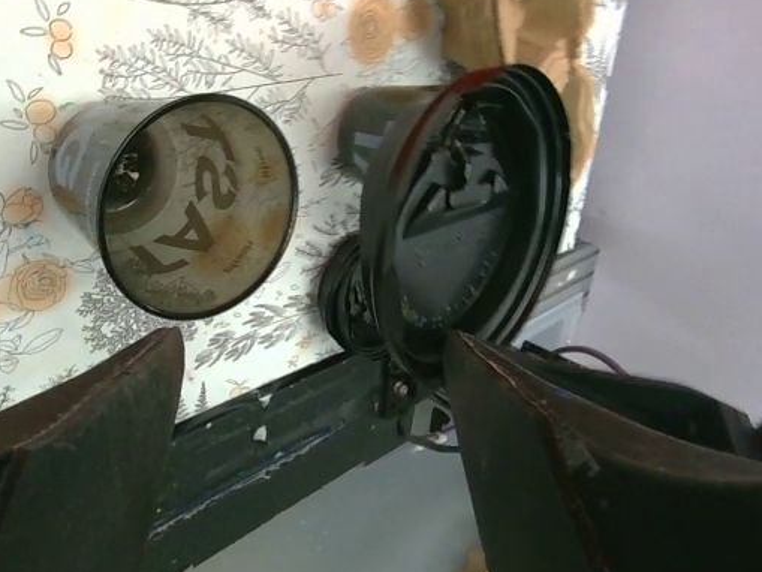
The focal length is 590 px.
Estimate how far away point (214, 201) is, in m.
0.28
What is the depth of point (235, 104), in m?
0.22
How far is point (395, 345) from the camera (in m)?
0.16
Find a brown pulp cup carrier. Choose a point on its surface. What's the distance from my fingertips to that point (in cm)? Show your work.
Where the fingertips would meet: at (313, 344), depth ≈ 14.9 cm
Brown pulp cup carrier: at (529, 17), depth ≈ 42.2 cm
Ahead = object depth - fingertip depth = 42.2 - 14.9 = 27.3 cm
Right of the fingertips ≈ 15.4 cm
Down from the fingertips ≈ -20.4 cm
Distance = √(ahead² + right² + down²) = √(27.3² + 15.4² + (-20.4)²) = 37.4 cm
